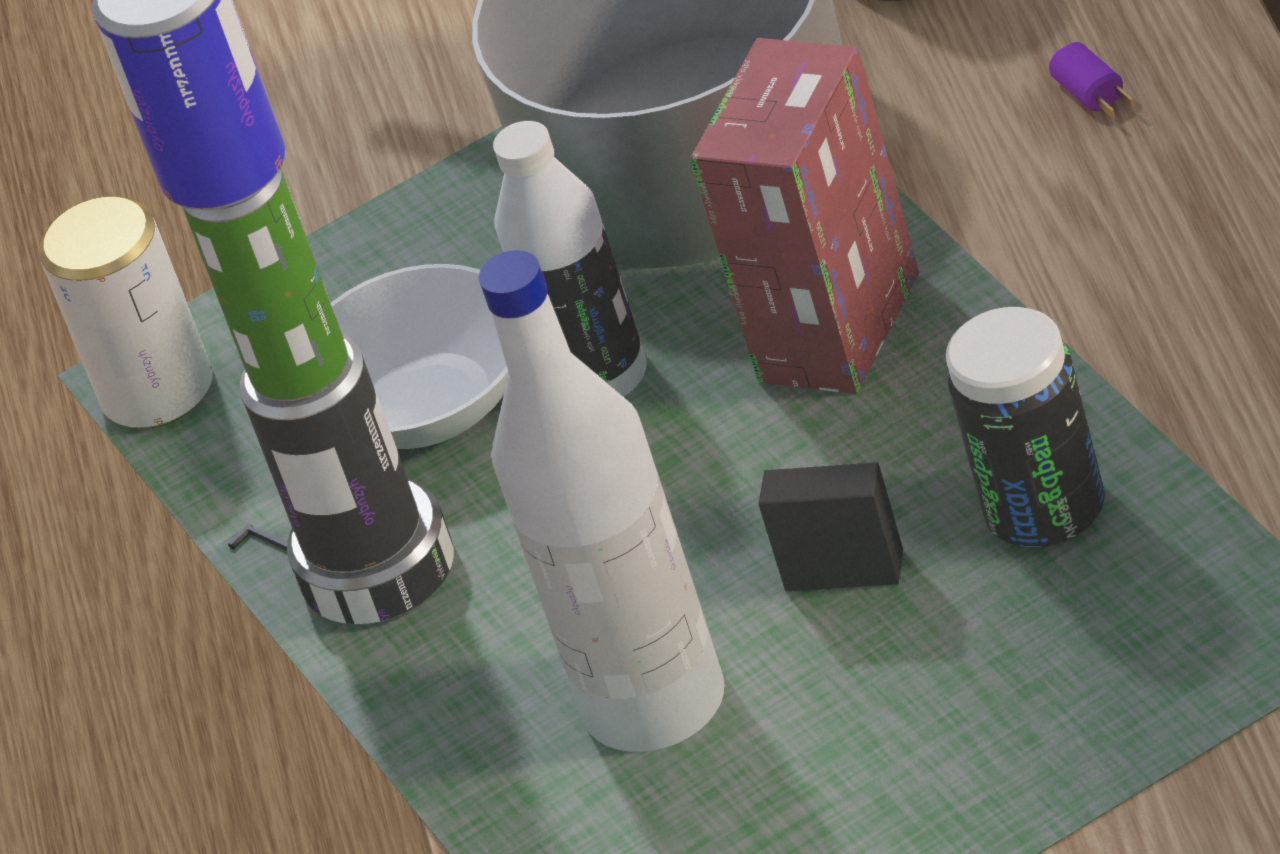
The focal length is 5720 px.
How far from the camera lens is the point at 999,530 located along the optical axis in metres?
2.955

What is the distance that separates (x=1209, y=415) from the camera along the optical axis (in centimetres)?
300.1

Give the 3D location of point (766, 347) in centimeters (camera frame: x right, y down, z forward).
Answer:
(6.8, -4.3, 307.5)

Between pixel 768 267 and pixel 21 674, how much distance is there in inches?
51.65

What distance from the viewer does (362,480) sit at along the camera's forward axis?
297.0 centimetres

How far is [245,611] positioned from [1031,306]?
1225 millimetres

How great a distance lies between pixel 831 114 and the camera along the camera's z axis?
3002 mm

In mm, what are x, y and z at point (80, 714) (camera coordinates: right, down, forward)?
(-406, 209, 4156)

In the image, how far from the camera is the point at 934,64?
3261 mm

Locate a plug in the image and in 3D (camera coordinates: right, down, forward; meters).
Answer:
(1088,78), at (0.250, -0.194, 3.187)

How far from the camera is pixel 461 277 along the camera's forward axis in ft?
10.368

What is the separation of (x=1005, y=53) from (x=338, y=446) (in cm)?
52.3

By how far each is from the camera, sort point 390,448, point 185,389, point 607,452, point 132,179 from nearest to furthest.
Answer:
point 607,452, point 390,448, point 185,389, point 132,179

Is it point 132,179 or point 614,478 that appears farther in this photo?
point 132,179

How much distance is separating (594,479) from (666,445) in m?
0.290

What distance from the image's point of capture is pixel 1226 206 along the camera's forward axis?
3.116 meters

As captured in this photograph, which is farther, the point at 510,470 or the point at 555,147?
the point at 555,147

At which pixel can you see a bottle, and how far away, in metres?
(596, 530), 2.812 metres

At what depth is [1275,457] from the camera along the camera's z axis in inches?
116.82
